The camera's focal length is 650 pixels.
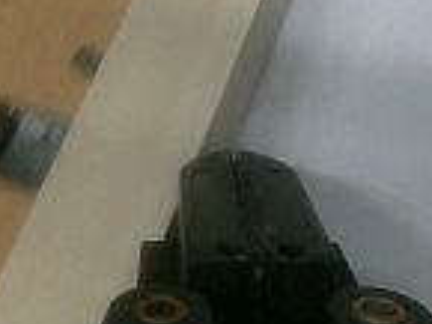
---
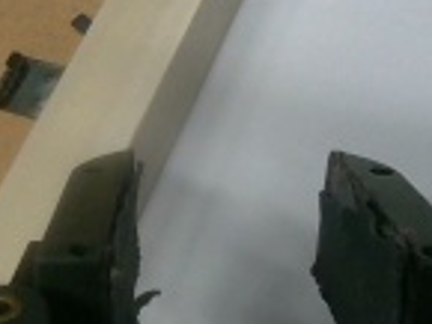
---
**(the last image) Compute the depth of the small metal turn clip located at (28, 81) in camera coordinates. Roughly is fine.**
About 6 inches.

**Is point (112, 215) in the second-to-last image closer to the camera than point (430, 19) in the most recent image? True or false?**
True.

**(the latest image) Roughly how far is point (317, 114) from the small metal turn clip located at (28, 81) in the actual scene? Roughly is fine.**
About 3 inches.

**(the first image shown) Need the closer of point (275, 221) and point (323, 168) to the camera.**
Point (275, 221).

